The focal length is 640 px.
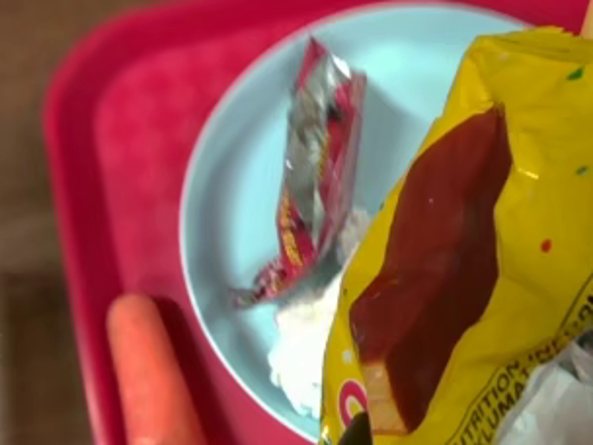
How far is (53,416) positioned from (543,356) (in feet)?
0.736

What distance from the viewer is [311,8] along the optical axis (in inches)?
11.44

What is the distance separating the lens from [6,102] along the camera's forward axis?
29.9 cm

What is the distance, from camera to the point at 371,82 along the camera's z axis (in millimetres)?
271

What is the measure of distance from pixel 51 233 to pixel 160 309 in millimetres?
59

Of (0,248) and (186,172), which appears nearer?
(186,172)

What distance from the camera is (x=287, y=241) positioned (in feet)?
0.667

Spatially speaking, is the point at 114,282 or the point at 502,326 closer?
the point at 502,326

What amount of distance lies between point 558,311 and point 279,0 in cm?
25.1

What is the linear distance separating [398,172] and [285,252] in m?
0.076

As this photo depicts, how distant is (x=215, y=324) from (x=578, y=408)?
126 mm

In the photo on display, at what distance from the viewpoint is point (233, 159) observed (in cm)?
26.1

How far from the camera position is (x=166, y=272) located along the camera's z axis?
260 millimetres

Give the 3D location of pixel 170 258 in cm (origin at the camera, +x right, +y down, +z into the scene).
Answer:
(-4.8, 1.4, 26.1)

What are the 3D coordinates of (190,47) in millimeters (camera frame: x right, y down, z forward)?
(-46, -78, 294)

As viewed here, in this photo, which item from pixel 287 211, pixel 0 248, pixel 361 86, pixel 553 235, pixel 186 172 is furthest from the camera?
pixel 0 248

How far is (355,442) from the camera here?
82 millimetres

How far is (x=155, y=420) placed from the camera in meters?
0.218

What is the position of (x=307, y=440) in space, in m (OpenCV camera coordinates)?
(0.005, 0.079, 0.231)

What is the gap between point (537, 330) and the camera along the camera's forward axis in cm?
6.5

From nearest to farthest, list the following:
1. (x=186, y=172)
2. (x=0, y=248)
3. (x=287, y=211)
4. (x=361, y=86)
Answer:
(x=287, y=211)
(x=361, y=86)
(x=186, y=172)
(x=0, y=248)

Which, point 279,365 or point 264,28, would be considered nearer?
point 279,365

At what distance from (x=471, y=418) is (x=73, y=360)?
0.217 metres
